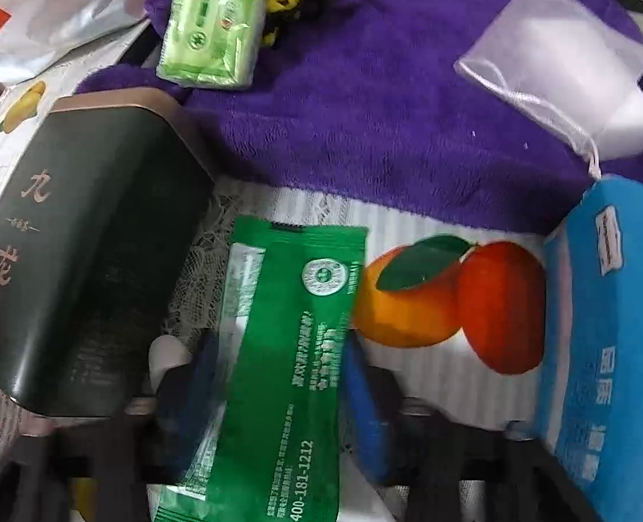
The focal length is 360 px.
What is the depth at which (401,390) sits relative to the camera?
8.9cm

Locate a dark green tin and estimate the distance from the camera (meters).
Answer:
(87, 248), 0.093 meters

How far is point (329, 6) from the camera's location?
187 millimetres

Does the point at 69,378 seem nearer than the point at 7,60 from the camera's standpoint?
Yes

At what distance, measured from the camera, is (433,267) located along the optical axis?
5.38 inches

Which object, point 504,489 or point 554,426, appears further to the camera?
point 554,426

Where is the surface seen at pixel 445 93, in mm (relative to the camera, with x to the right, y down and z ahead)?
(64, -81, 155)

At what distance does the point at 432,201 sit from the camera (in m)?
0.133

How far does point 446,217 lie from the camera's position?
0.139 metres

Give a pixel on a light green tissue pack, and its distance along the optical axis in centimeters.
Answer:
[214, 22], 14.3 centimeters

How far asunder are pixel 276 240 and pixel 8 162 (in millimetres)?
270

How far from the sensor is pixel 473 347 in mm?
125

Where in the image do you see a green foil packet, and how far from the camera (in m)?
[289,375], 0.112 m

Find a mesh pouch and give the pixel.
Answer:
(561, 69)

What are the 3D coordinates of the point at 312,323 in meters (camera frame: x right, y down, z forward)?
(-0.003, 0.022, 0.124)

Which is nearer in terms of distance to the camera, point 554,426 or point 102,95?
point 554,426

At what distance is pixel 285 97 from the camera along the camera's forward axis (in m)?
0.168

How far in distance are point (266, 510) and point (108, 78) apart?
219 mm

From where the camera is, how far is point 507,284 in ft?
0.427

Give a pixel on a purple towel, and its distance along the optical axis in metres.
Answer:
(388,115), 0.155 metres

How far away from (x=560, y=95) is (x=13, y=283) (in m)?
0.235

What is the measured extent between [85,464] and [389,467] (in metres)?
0.068
